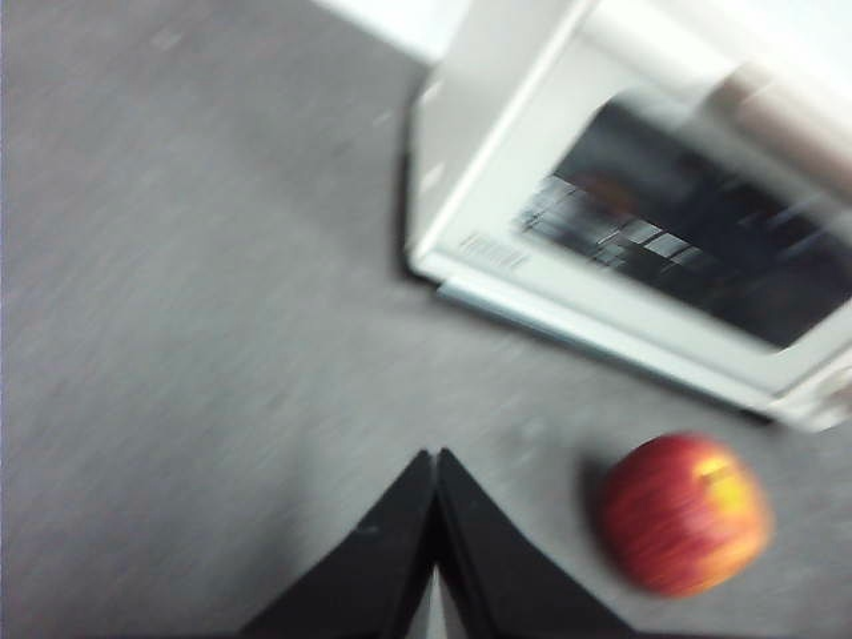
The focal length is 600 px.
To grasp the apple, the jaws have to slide right.
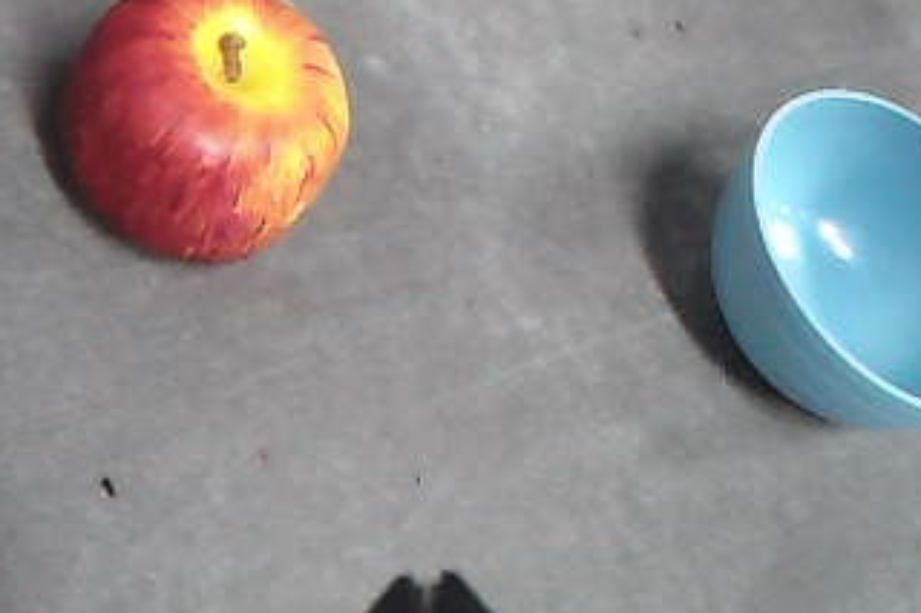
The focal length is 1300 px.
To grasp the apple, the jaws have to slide left.
